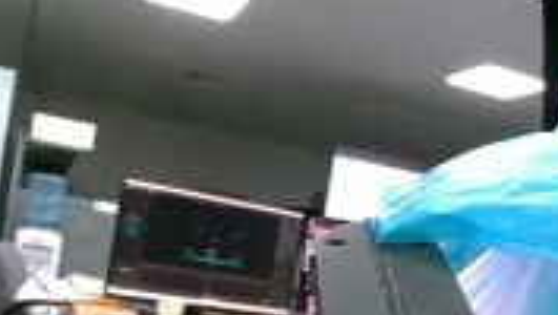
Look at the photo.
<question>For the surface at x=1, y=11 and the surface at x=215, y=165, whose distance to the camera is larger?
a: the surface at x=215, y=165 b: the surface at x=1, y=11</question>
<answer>a</answer>
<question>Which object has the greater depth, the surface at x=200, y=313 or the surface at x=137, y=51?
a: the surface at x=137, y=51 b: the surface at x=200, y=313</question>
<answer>a</answer>
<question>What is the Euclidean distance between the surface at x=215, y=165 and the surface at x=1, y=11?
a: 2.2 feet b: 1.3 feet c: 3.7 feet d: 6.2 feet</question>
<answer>d</answer>
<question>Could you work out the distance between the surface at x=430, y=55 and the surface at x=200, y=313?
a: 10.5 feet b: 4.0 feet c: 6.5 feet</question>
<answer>a</answer>
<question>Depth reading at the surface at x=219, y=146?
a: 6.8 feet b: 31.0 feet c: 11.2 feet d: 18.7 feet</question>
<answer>d</answer>
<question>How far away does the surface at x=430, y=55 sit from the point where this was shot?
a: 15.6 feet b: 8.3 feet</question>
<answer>a</answer>
